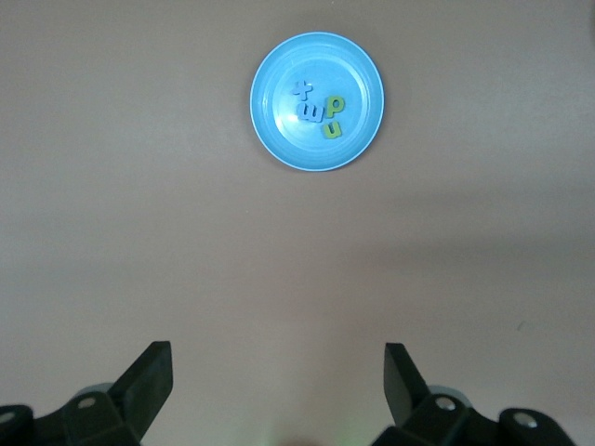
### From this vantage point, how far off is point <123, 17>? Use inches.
21.7

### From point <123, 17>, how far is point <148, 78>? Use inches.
3.8

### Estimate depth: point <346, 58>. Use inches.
20.8

